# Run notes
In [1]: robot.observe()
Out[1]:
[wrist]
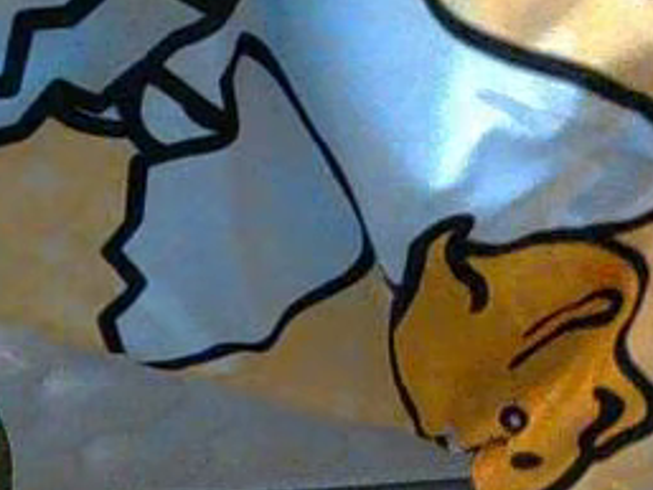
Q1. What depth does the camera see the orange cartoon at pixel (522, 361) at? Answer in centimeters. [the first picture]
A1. Around 36.0 centimetres.

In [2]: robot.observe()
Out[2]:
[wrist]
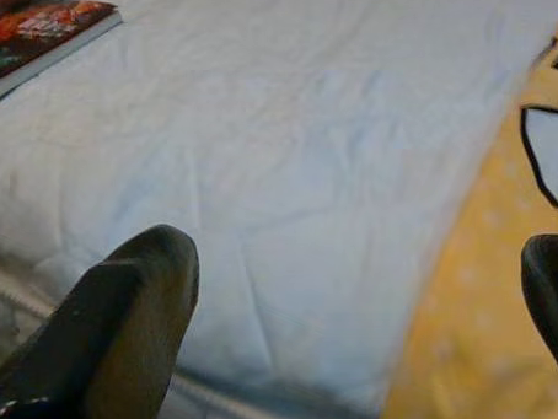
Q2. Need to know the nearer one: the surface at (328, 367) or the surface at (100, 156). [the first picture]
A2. The surface at (100, 156).

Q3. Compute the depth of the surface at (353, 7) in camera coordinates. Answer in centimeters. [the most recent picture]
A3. Around 58.9 centimetres.

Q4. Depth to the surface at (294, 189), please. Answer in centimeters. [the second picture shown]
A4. Around 35.9 centimetres.

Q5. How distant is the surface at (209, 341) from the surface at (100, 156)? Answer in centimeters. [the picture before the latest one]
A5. Around 8.1 centimetres.

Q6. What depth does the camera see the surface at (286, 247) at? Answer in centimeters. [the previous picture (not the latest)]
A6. Around 34.4 centimetres.

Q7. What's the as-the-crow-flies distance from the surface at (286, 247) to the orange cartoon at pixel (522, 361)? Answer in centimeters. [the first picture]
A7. Around 9.2 centimetres.

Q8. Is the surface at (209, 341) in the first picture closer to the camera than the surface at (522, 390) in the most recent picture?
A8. No.

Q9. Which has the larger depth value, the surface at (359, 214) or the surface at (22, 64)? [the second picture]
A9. The surface at (22, 64).

